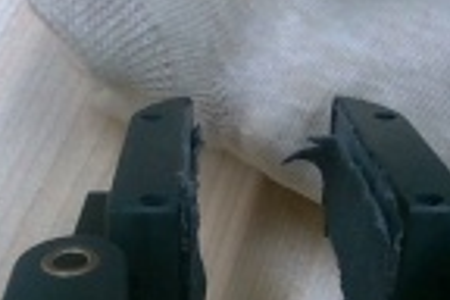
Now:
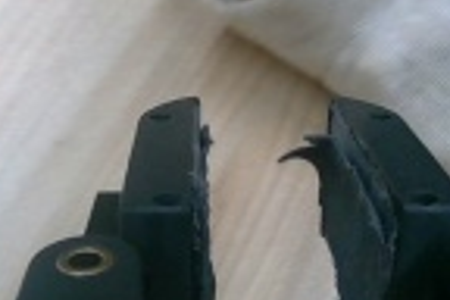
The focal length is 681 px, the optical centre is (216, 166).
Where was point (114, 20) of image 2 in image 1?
out of view
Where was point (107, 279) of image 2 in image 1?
on the gripper
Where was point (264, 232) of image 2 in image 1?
out of view
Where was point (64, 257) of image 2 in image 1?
on the gripper
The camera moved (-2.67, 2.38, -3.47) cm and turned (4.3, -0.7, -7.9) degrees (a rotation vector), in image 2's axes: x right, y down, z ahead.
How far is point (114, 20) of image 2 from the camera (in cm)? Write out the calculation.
In image 1: out of view, so can't triangulate
Depth by eye: about 17.7 cm
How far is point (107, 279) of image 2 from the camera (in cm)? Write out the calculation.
In image 1: it moves with the camera, so can't triangulate
Depth by eye: about 7.2 cm
